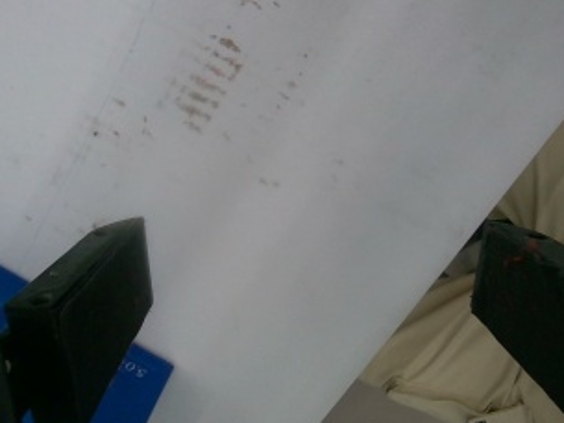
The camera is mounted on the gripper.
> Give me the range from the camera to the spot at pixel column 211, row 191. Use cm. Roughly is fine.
32 cm
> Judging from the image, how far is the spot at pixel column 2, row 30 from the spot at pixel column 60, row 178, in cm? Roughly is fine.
12 cm
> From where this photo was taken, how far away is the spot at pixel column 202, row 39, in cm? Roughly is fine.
30 cm
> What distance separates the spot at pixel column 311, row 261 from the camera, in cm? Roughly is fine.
33 cm
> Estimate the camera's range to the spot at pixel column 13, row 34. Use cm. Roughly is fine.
29 cm
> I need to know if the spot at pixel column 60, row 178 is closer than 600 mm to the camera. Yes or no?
yes
